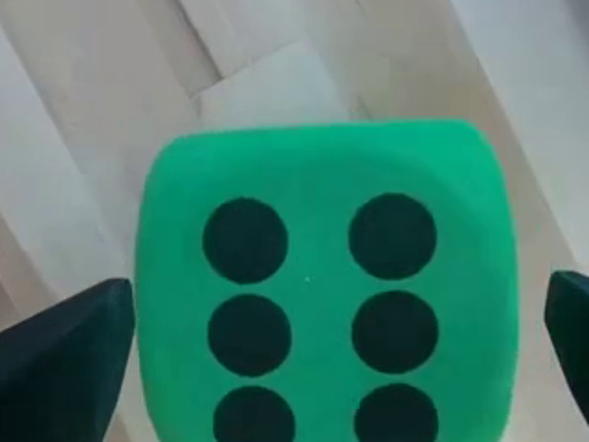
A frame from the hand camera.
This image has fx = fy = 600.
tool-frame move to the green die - 0 centimeters left, 0 centimeters up and 1 centimeter forward.
